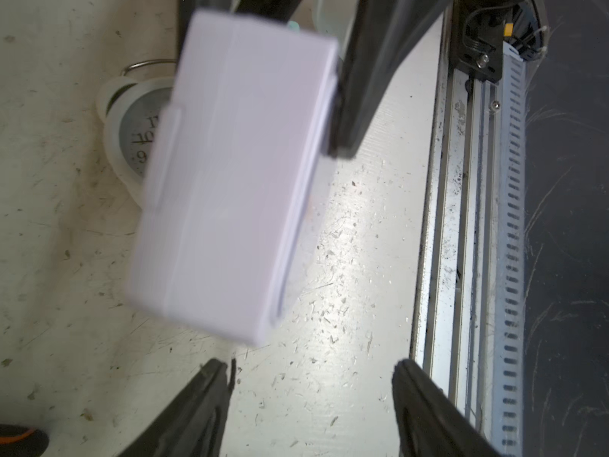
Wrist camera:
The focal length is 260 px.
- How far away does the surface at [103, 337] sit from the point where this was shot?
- 170mm
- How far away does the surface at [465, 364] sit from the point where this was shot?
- 232mm
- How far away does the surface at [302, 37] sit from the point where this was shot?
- 51mm
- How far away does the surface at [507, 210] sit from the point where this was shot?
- 272mm
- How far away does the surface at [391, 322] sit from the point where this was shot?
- 224mm
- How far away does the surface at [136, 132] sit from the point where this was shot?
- 160mm
